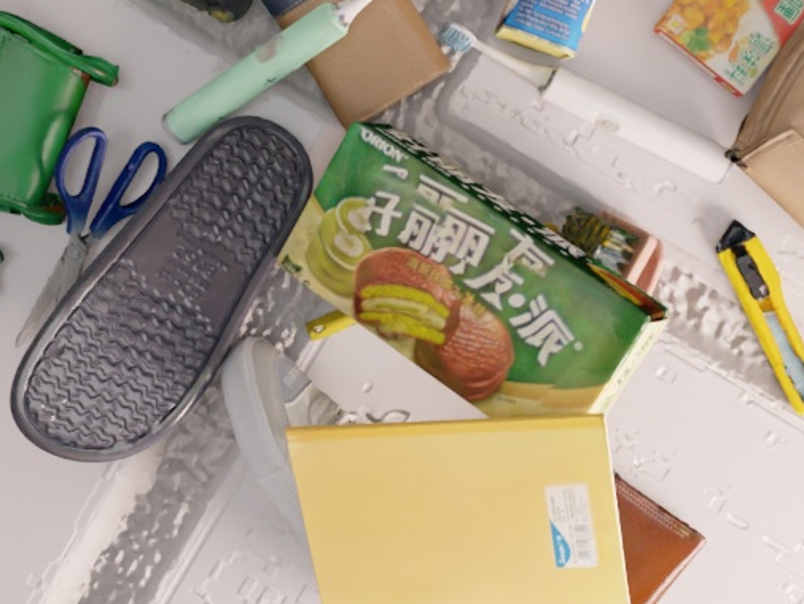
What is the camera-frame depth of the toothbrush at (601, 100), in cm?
100.7
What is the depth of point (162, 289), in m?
0.955
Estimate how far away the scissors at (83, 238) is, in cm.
100.6
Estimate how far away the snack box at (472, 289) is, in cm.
95.5
